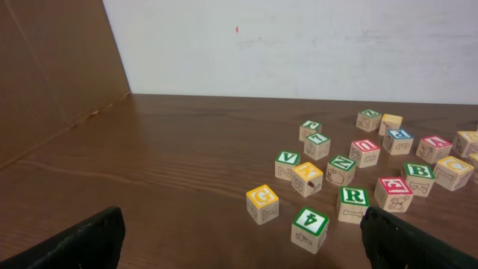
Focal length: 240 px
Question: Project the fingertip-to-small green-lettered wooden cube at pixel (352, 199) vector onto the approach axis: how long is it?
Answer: Around 14.7 cm to go.

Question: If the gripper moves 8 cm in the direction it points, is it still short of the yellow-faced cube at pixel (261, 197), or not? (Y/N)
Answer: Y

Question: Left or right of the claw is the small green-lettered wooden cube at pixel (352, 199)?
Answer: I'd say right.

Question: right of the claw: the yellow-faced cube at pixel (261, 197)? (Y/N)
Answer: Y

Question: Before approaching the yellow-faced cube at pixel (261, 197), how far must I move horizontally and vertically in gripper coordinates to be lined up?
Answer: Shift 2.6 cm to the right and 12.3 cm down.

